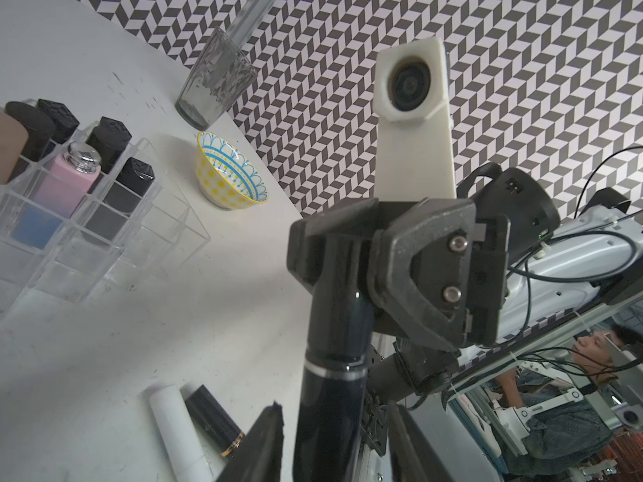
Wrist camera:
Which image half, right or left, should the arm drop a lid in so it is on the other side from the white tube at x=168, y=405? Right
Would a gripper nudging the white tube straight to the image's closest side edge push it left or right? Left
